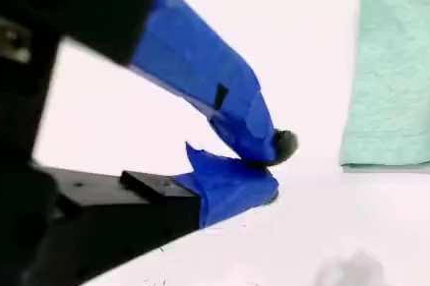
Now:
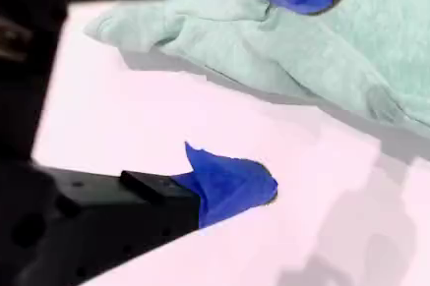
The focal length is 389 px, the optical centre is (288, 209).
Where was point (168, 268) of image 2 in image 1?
[322, 231]
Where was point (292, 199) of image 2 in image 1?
out of view
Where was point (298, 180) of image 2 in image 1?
out of view
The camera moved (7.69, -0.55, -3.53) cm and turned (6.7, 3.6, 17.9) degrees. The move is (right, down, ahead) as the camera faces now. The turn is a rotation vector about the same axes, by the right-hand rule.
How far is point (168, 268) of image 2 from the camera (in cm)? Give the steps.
In image 1: (322, 231)
Lens distortion: small
With the camera's turn undone = (322, 231) rotated by (-6.7, -3.6, -17.9) degrees = (310, 268)
Disparity in x = 310 - 168 = 142 px
Pixels from centre = 310 - 288 = 22 px
Depth = (focal length * move right - pixels from centre * move ahead) / disparity = (389 * 7.69 - 22 * (-3.53)) / 142 = (2991.41 - (-77.66)) / 142 = 3069.07 / 142 = 21.6 cm
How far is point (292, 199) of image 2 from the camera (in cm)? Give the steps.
In image 1: out of view, so can't triangulate
Depth ~ 17.2 cm
